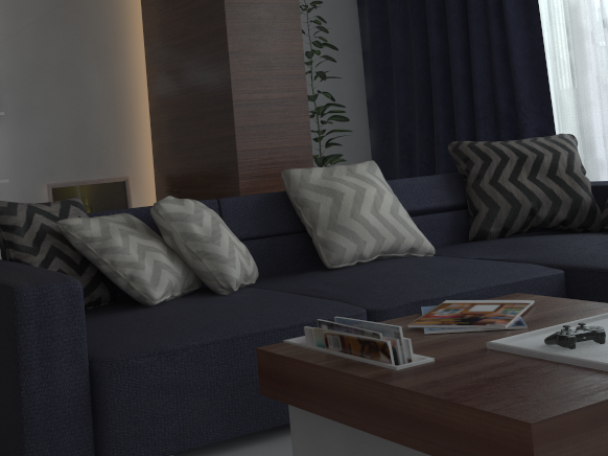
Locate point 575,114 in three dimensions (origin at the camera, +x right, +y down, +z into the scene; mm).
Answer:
(1462, -612, 5009)

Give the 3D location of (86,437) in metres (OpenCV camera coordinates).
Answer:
(-0.53, 0.50, 2.33)

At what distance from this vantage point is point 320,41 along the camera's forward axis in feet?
20.1

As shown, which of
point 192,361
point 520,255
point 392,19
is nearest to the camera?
point 192,361

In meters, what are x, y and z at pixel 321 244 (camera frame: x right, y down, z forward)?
(0.06, 0.06, 3.44)

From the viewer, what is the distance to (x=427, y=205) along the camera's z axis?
4023 mm

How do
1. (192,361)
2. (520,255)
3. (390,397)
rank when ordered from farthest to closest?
(520,255) → (192,361) → (390,397)

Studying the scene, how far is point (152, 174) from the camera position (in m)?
5.62

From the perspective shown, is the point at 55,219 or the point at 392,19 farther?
the point at 392,19

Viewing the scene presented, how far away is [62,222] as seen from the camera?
2.90m

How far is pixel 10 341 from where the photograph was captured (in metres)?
2.27

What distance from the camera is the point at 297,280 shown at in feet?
10.8

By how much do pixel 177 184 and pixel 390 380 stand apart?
3.67 m

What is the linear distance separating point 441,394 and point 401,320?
2.18 ft

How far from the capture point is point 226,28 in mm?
4567

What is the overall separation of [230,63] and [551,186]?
5.47 feet

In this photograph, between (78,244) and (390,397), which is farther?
(78,244)

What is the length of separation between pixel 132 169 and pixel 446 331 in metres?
3.77

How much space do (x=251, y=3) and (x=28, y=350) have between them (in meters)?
2.82

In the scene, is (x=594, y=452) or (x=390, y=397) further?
(x=390, y=397)

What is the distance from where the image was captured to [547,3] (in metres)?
4.98

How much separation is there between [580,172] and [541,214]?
278 mm

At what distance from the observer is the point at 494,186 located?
4023 millimetres
